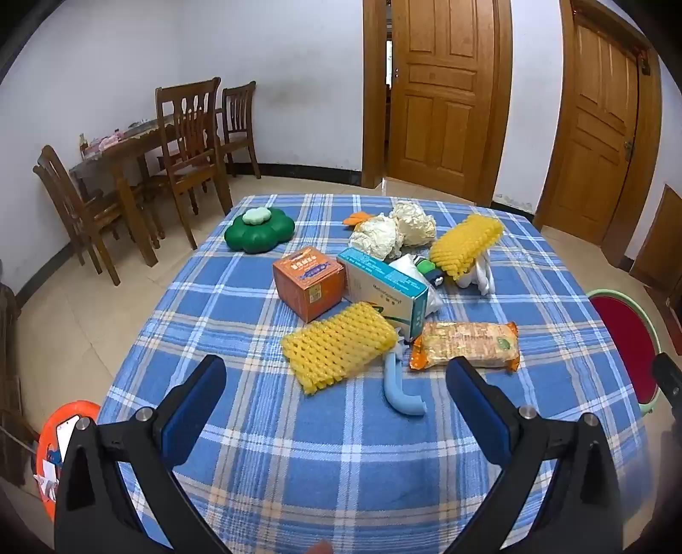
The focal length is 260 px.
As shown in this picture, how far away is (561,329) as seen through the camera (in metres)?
0.211

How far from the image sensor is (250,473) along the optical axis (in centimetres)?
13.4

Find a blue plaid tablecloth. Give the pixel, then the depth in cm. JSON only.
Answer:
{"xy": [341, 446], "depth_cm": 15.2}

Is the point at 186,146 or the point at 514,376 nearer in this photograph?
the point at 514,376

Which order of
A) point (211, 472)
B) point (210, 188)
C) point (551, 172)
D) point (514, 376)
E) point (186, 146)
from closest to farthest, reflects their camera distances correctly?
point (211, 472) < point (514, 376) < point (186, 146) < point (551, 172) < point (210, 188)

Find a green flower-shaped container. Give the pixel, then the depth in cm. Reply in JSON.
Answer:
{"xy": [259, 232], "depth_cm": 31.5}

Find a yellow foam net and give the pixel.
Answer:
[339, 346]

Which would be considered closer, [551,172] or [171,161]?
[171,161]

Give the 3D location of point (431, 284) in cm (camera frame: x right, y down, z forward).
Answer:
(10.0, 0.2, 26.9)

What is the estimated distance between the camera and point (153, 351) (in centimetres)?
20.4

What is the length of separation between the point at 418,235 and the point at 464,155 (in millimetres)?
1830

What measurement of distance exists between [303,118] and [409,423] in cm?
213.6

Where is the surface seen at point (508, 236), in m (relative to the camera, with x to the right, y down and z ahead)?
(0.275, -0.074, 0.356)

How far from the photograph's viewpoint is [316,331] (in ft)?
0.701

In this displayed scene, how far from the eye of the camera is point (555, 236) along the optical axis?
1.469m

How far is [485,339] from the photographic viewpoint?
191mm

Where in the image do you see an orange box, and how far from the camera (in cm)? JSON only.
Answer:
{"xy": [307, 280], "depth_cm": 21.4}

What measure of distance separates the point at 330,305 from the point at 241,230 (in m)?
0.168

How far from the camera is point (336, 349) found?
19.6 cm

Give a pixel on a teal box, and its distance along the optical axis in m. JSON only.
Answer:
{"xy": [385, 294], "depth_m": 0.202}

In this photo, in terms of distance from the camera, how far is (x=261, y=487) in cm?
12.7

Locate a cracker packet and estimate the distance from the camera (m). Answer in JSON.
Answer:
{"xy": [466, 346], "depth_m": 0.190}

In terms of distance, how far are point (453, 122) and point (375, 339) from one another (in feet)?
6.543
